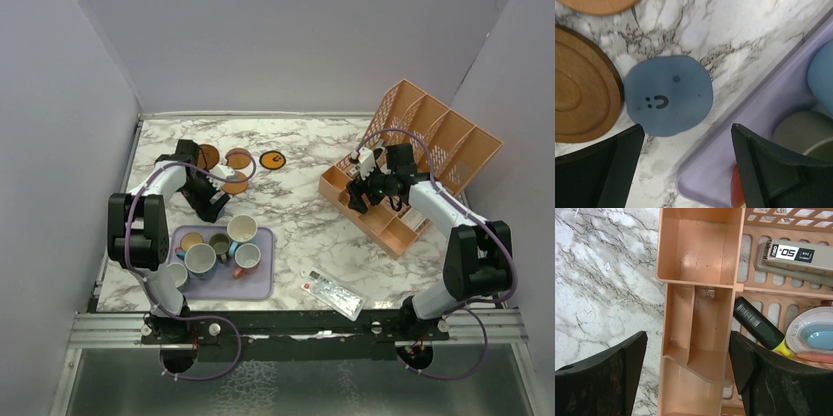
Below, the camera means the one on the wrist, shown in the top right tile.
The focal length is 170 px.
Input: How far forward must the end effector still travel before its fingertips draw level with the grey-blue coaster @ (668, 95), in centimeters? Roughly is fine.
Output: 3 cm
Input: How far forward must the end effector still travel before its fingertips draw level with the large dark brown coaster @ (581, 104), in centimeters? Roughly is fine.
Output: 2 cm
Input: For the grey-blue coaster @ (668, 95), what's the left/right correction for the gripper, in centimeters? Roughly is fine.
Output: left 2 cm
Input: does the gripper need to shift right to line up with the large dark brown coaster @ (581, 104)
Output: no
